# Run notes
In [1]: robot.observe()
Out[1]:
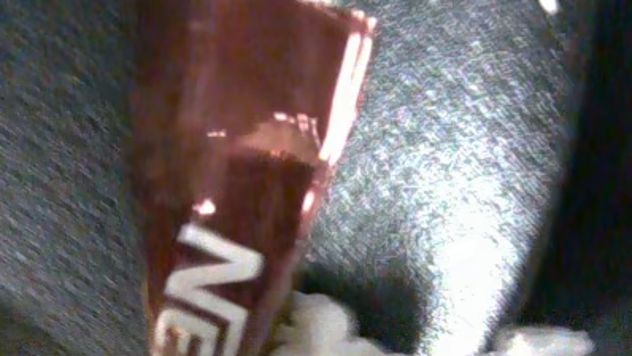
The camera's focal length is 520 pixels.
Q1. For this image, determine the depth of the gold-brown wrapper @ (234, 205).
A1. 6 centimetres, roughly.

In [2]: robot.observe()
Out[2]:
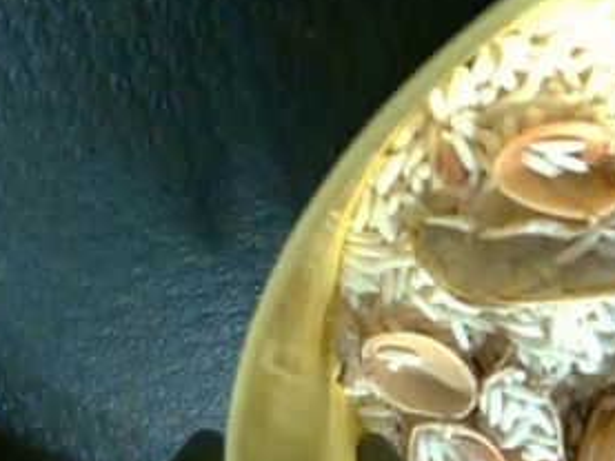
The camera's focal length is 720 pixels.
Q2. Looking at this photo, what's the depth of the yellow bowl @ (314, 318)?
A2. 10 centimetres.

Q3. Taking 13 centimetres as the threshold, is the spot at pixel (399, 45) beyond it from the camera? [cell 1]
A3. Nope

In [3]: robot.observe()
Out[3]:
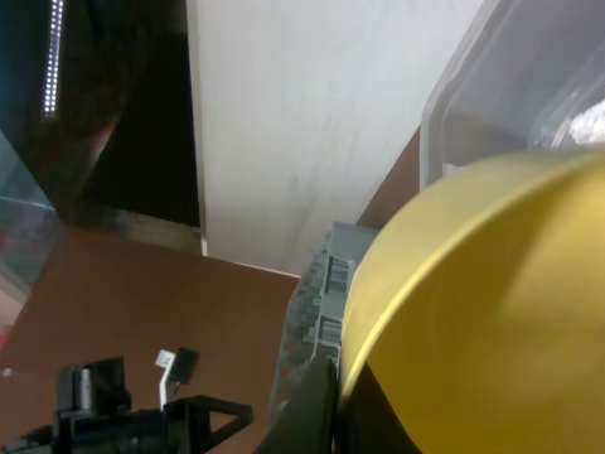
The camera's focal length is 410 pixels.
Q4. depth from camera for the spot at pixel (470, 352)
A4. 14 centimetres, roughly.

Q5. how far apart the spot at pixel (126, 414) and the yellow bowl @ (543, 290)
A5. Straight line: 55 centimetres.

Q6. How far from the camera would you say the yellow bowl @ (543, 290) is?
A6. Its depth is about 13 centimetres.

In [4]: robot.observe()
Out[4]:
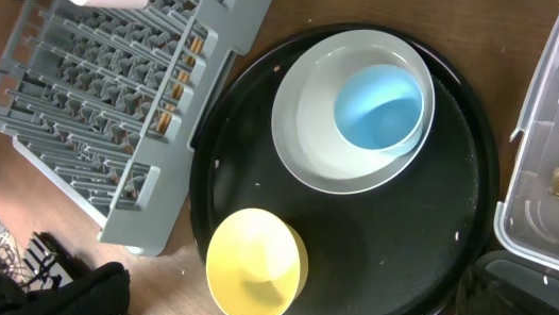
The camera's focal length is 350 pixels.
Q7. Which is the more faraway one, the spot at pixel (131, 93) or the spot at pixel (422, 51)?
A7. The spot at pixel (131, 93) is deeper.

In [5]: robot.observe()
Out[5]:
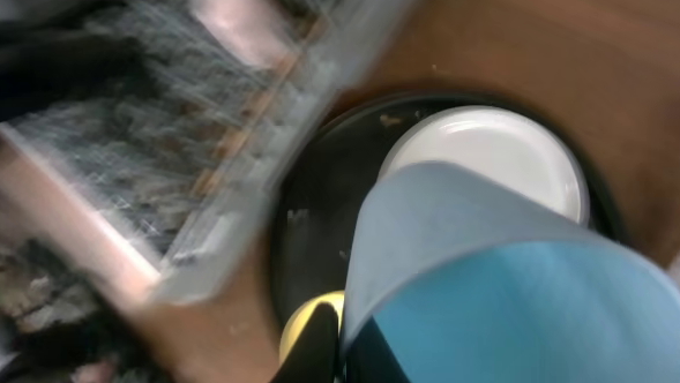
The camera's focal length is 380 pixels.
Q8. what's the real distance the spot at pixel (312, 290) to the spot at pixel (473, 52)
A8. My estimate is 32 centimetres.

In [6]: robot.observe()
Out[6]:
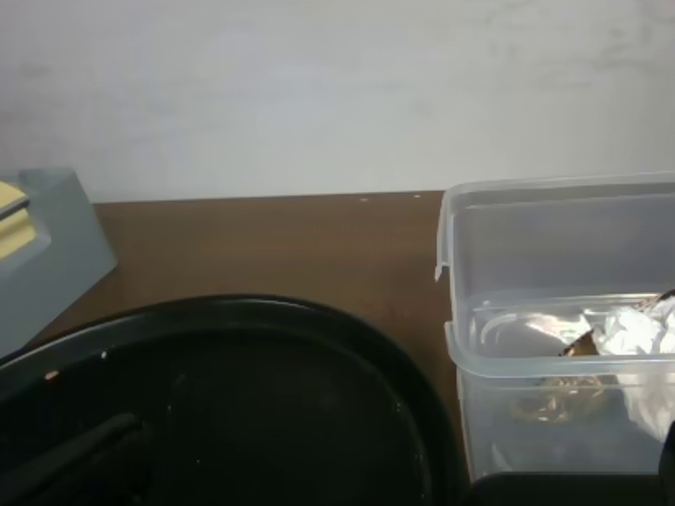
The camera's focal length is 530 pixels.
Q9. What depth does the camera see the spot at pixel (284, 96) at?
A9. Around 61 centimetres.

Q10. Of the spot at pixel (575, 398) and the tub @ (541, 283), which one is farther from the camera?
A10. The farther one is the tub @ (541, 283).

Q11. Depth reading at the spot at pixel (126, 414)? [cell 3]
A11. Maybe 53 centimetres.

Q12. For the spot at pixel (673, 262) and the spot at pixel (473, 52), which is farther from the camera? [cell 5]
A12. The more distant is the spot at pixel (473, 52).

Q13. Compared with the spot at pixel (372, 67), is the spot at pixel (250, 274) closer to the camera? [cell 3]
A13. Nope

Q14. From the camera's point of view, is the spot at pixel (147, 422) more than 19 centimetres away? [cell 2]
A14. Nope

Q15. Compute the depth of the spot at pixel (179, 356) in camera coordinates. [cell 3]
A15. 57 centimetres.

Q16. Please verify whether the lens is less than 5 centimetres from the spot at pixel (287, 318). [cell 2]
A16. Nope

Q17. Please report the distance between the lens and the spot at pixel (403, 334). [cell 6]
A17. It's 40 centimetres away.

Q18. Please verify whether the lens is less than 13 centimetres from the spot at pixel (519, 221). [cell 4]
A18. Nope

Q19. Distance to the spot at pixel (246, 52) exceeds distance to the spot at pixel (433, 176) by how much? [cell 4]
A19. Around 16 centimetres, I think.

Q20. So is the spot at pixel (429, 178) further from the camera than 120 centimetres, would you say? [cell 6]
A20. Nope

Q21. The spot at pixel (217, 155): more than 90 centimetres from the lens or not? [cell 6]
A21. Nope

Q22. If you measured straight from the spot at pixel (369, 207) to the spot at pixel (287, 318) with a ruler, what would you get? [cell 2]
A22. That's roughly 2 centimetres.

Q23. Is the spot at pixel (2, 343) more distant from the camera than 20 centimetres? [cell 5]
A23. Yep

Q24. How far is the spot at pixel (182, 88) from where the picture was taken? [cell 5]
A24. 49 centimetres.

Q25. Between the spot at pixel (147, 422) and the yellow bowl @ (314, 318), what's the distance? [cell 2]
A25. Around 5 centimetres.

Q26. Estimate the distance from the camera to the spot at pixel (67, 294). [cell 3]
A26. Maybe 120 centimetres.

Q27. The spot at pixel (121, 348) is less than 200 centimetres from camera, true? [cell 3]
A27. Yep

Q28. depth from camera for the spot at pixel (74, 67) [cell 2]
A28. 11 centimetres.

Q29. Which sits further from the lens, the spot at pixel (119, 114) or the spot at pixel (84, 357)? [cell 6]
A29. The spot at pixel (119, 114) lies farther out.

